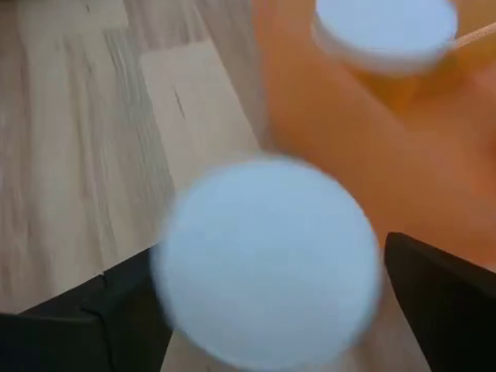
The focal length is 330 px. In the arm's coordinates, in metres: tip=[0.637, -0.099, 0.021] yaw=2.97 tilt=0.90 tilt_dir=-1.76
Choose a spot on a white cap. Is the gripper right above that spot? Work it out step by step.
White cap: pixel (271, 216)
Spot straight below the gripper: (289, 244)
Error right in the picture: about -0.009 m
Error up in the picture: about -0.009 m (measured in the arm's xy plane; from this camera angle, the point appears above the landing spot)
Picture right, in the arm's axes = (cos(yaw), sin(yaw)) = (cos(2.97), sin(2.97)) = (-0.985, 0.171)
Picture up, in the arm's axes = (-sin(yaw), cos(yaw)) = (-0.171, -0.985)
Move = error right * picture right + error up * picture up = -0.009 * (-0.985, 0.171) + (-0.009) * (-0.171, -0.985) = (0.010, 0.007) m
Target = tip + move = (0.637, -0.099) + (0.010, 0.007) = (0.647, -0.092) m
Length of the move = sqrt(0.010^2 + 0.007^2) = 0.012 m
Lined up (within 0.02 m)? 0.012 < 0.02, so yes
